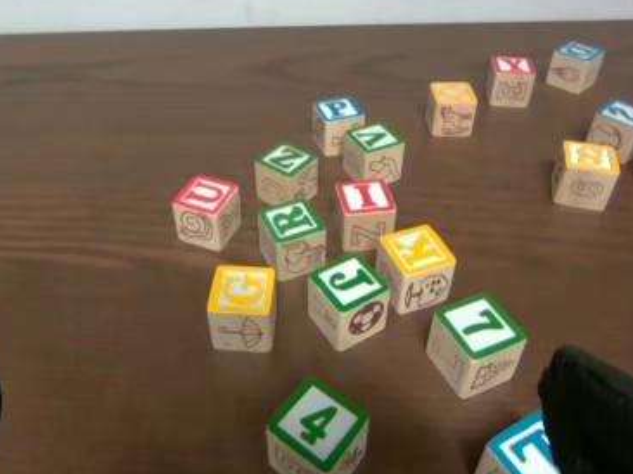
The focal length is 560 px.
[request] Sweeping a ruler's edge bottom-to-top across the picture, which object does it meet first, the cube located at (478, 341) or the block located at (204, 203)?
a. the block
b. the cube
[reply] b
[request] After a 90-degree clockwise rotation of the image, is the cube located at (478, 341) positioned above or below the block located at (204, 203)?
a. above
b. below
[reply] b
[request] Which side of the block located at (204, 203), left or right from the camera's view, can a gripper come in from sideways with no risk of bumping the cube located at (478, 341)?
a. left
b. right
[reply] a
